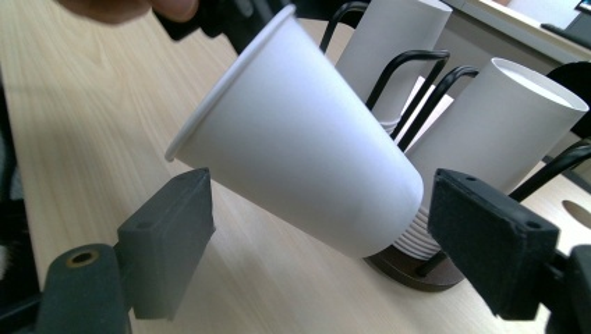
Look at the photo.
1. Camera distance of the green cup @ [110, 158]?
I'd need a view that shows the green cup, and this one doesn't.
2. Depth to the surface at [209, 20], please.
112 millimetres
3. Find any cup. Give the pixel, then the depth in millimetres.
[300, 139], 99 millimetres
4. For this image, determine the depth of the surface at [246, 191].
114 millimetres
